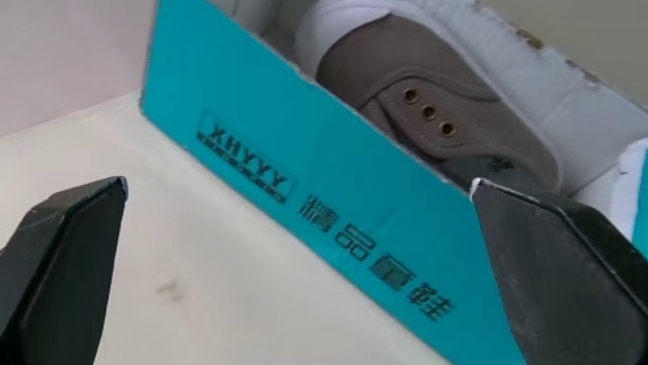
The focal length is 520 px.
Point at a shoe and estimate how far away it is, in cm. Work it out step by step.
Pixel: (377, 50)
Edge pixels: (316, 4), (555, 189)
Span in the image = sqrt((555 - 316)**2 + (189 - 4)**2) = 302 px
True span ~ 15.2 cm
Distance = focal length * true span / span in the image = 520 * 15.2 / 302 = 26.2 cm
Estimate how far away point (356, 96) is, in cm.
26.4
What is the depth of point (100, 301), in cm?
8.7
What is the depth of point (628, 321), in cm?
6.2
